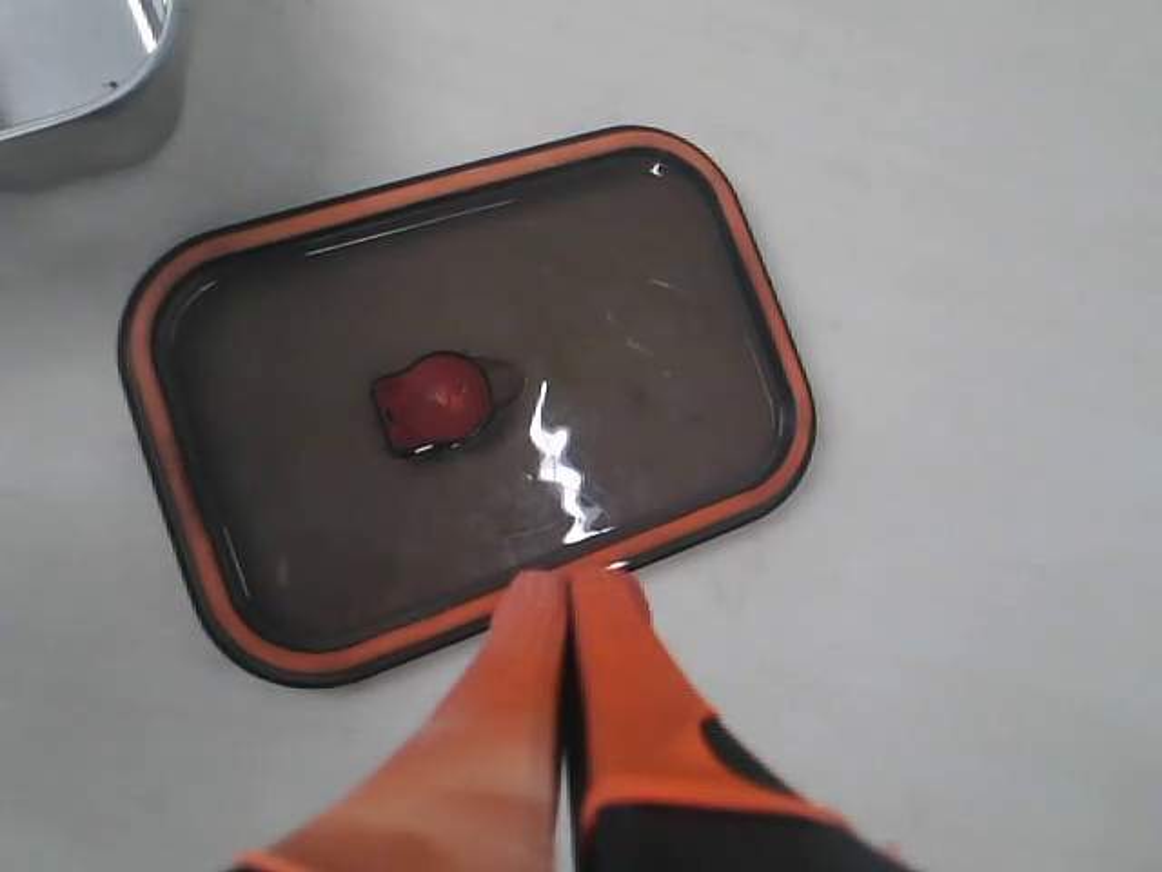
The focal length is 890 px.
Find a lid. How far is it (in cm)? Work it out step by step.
Position in the image: (325, 400)
Opposite edges: (159, 497), (774, 292)
Size in pixels = √((774 − 159)² + (497 − 292)²) = 648 px
Actual size ≈ 22.4 cm
Depth = focal length × actual size ÷ size in pixels = 890 × 22.4 ÷ 648 = 30.8 cm
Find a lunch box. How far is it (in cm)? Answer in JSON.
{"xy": [82, 82], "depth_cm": 30.4}
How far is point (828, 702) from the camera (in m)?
0.325
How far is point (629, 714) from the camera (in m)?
0.081
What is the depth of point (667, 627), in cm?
31.8
